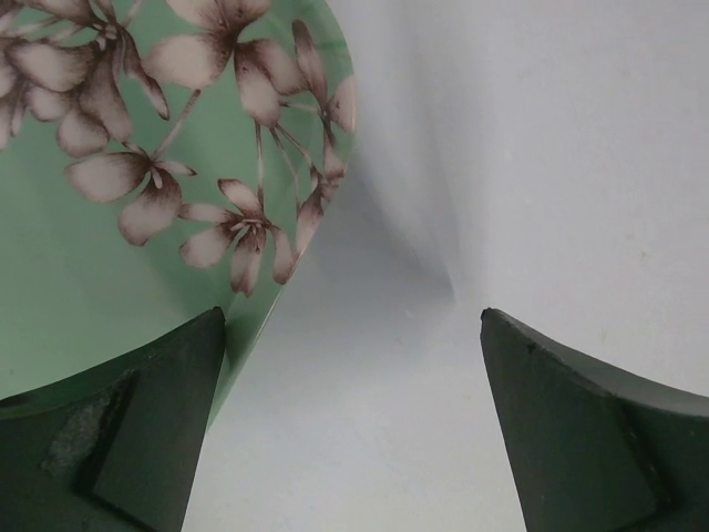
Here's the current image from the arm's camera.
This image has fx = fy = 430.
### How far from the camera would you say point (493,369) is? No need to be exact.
14 cm.

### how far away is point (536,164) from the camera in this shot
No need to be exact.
15 cm.

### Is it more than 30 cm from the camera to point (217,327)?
No.

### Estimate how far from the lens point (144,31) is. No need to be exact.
12 cm.

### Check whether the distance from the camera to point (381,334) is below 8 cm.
No.

